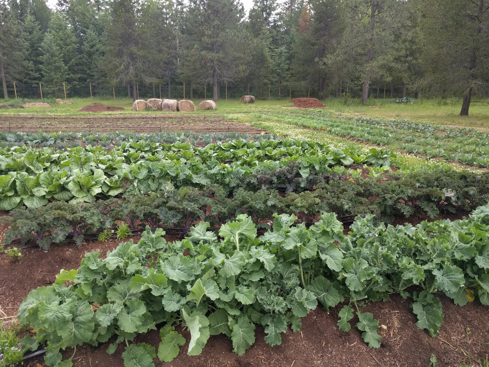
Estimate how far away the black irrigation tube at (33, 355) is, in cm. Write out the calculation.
Opposite edges: (22, 358), (46, 350)
Physical size ≈ 18.4 cm
Size in pixels = √((46 − 22)² + (358 − 350)²) = 25 px
Focal length ≈ 310 px
Distance = focal length × physical size / size in pixels = 310 × 18.4 / 25 = 228.2 cm
